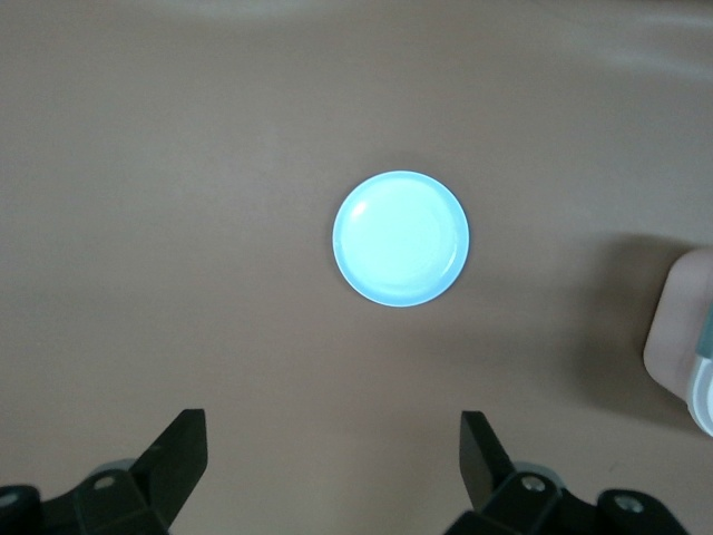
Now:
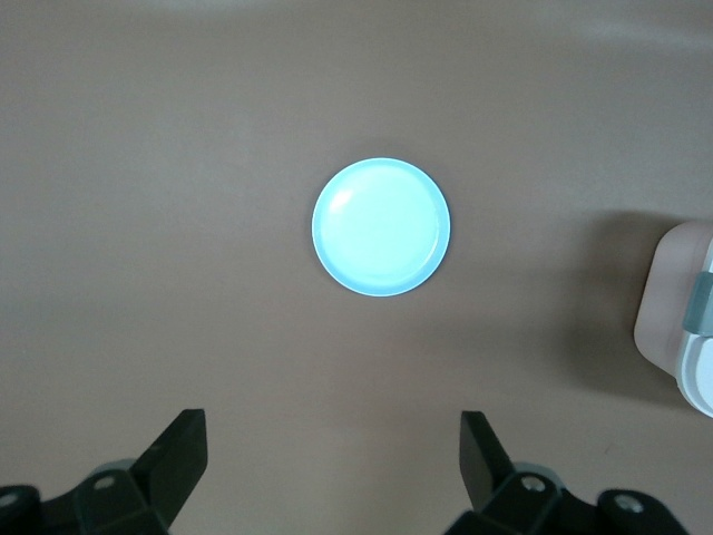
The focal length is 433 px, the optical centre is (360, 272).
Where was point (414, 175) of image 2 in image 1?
[436, 189]
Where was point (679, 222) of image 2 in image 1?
[692, 248]
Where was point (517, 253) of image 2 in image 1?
[532, 270]
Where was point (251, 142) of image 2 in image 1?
[277, 148]
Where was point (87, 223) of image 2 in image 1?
[110, 220]
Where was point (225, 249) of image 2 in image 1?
[245, 252]
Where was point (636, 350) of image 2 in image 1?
[646, 372]
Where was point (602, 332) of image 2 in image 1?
[612, 352]
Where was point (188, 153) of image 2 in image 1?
[214, 156]
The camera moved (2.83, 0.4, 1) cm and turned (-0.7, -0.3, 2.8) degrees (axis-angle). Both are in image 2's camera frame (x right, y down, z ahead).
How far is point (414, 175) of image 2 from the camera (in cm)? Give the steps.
Match in image 1: (436, 189)
Lens distortion: small
With the camera's turn undone = (436, 189) rotated by (0.7, 0.3, -2.8) degrees = (434, 180)
Shift in x = 434 - 414 = 20 px
Pixels from centre = 434 - 360 = 74 px
Depth = (focal length · move right - pixels from centre · move ahead) / shift = (433 · 2.83 - 74 · 1) / 20 = (1225.39 - 74) / 20 = 1151.39 / 20 = 57.6 cm
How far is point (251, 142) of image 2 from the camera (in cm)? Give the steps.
Match in image 1: (277, 148)
Lens distortion: small
With the camera's turn undone = (277, 148) rotated by (0.7, 0.3, -2.8) degrees = (273, 147)
Shift in x = 273 - 251 = 22 px
Pixels from centre = 273 - 360 = -87 px
Depth = (focal length · move right - pixels from centre · move ahead) / shift = (433 · 2.83 - (-87) · 1) / 22 = (1225.39 - (-87)) / 22 = 1312.39 / 22 = 59.7 cm
